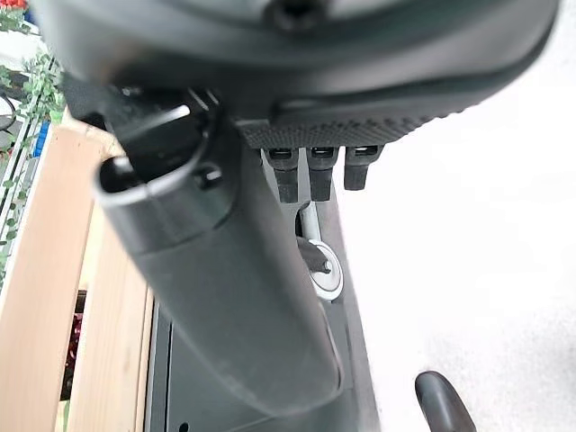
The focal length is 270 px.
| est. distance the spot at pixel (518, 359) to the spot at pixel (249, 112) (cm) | 53.6 |
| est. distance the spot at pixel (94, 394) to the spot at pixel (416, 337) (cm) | 48.9 |
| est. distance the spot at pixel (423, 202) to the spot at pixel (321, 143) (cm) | 51.1 |
